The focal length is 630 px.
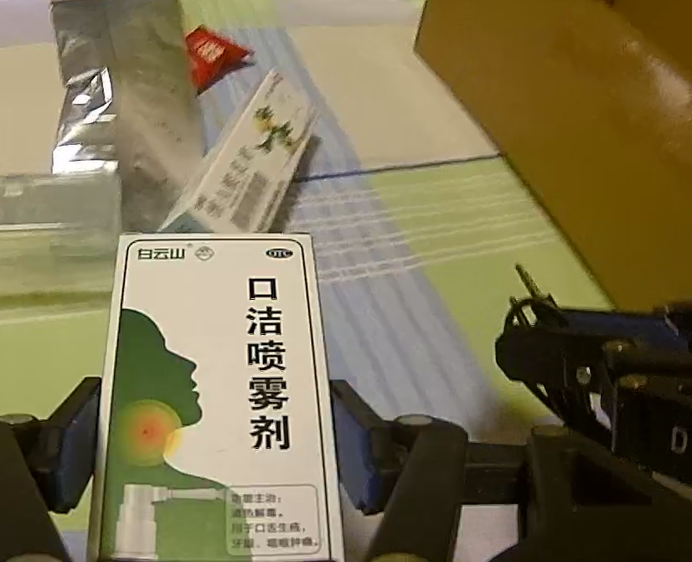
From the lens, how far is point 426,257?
331 millimetres

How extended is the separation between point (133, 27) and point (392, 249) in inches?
7.41

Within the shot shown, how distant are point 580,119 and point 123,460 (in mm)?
302

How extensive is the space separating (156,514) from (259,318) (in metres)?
0.06

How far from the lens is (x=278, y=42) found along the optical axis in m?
0.45

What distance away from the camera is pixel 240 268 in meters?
0.16

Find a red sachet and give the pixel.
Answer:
(215,54)

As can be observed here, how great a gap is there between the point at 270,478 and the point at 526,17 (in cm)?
32.4

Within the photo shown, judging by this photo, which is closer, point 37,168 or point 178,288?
point 178,288

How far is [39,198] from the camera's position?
22.9 centimetres

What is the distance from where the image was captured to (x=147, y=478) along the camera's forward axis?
125 millimetres

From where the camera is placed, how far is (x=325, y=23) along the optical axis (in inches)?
19.10

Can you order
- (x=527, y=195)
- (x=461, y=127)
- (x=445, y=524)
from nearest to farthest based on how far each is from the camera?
(x=445, y=524), (x=527, y=195), (x=461, y=127)

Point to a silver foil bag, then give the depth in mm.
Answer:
(131, 100), 289 mm

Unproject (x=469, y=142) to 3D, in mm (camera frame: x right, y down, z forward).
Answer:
(86, -91, 412)

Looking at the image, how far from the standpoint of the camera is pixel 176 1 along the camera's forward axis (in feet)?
1.15

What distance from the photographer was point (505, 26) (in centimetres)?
37.1

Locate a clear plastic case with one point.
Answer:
(23, 234)

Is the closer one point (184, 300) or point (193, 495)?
point (193, 495)

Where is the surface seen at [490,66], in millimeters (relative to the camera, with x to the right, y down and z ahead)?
(101, -140, 396)
